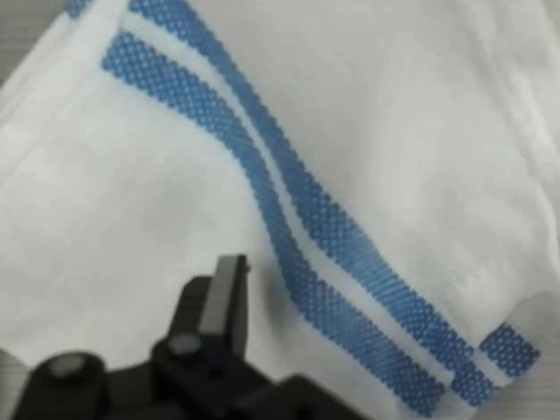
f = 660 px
How far is the point at x=92, y=282 from me, looking through this camera? 17 centimeters.
Estimate depth: the point at x=358, y=334. 17 centimeters.
how far away is the point at x=248, y=85 from the camera in this shot 15 centimeters.
What's the range from the camera to the point at x=44, y=327? 18 centimeters.
distance from camera to the point at x=192, y=73? 15 centimeters.
